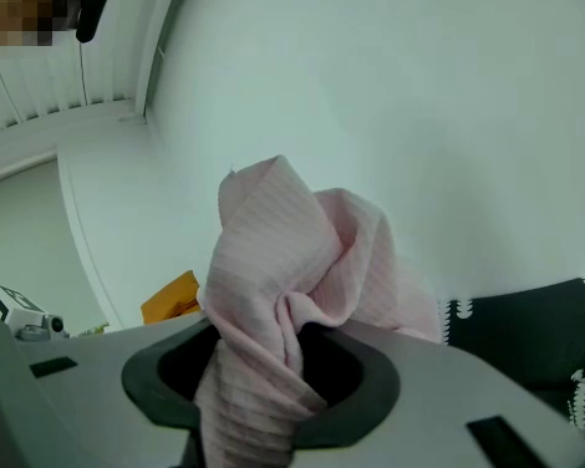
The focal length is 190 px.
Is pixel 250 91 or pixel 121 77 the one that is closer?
pixel 250 91

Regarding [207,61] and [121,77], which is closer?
[207,61]

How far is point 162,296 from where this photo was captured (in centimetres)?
119.0

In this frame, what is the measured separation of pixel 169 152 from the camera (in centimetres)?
133.9

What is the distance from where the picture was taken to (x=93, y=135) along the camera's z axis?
40.62 inches

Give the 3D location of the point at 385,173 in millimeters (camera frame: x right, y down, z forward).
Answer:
(283, -175, 532)

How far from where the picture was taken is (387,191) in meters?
0.547

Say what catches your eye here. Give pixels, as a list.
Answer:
- cloth (281, 271)

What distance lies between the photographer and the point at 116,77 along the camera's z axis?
90.3 cm

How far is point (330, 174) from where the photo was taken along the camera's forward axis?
64.0 centimetres

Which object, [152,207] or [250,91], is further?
[152,207]

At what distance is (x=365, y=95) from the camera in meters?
0.468

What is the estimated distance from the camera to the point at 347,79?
471mm

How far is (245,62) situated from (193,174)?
851 millimetres

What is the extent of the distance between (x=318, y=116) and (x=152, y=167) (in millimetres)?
1686

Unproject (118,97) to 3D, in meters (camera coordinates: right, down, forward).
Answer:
(-1.727, -1.383, 1.114)

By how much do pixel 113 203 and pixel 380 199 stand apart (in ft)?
6.276

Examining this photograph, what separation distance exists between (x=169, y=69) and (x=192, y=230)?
4.589 ft
